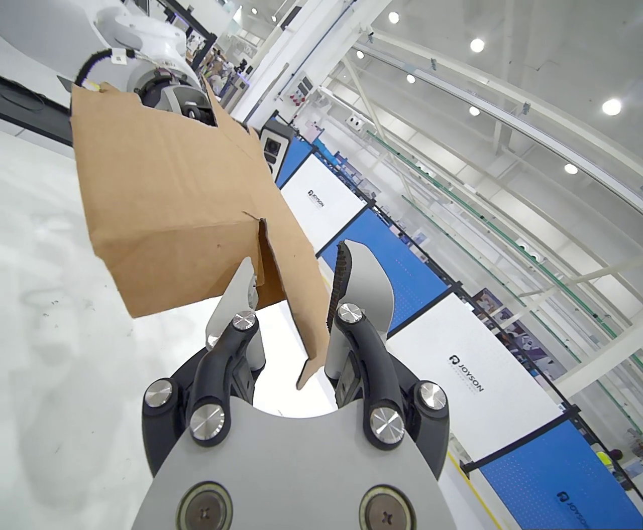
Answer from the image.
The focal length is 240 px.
Q: Under 1.8 m from the camera, the point at (457, 145)? Answer yes or no.
A: no
Q: depth check: the point at (293, 168) beyond the point at (106, 366)? Answer yes or no.
A: yes
Q: Is the point at (196, 219) more in the foreground than the point at (491, 349)? Answer yes or no.
A: yes
Q: Give the depth of the point at (539, 100) relative to the camera. Give it in metres.
A: 2.52
Q: Next, the distance between the point at (500, 146) and the point at (293, 168). Give it in metres.
A: 3.57
Q: Determine whether the point at (500, 146) is located at a distance greater than 2 m from the camera. Answer yes or no.
A: yes
